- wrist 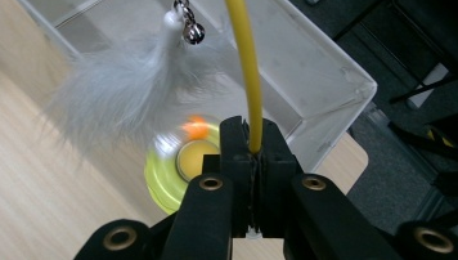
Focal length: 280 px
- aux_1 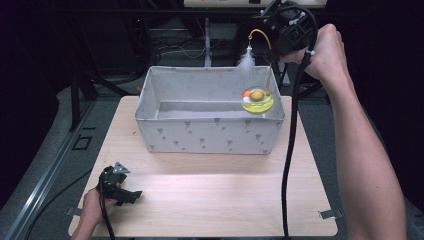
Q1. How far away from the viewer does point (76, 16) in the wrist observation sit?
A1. The depth is 508 mm.

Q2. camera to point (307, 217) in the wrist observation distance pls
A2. Close to 63 mm.

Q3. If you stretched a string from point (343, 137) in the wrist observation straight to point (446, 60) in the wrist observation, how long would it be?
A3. About 838 mm.

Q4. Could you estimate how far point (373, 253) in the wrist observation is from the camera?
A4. 51 mm from the camera.

